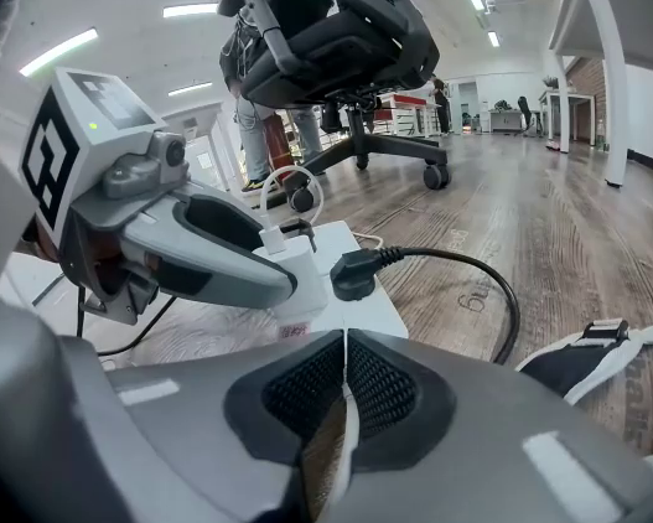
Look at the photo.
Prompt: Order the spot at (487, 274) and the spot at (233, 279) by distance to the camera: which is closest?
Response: Closer: the spot at (233, 279)

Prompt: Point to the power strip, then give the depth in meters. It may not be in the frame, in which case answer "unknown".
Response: (356, 307), 0.142 meters

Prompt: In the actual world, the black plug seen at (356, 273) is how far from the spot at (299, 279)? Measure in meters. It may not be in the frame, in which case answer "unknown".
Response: Approximately 0.041 meters.

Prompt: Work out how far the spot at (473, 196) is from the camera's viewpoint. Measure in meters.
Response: I'd estimate 0.306 meters.

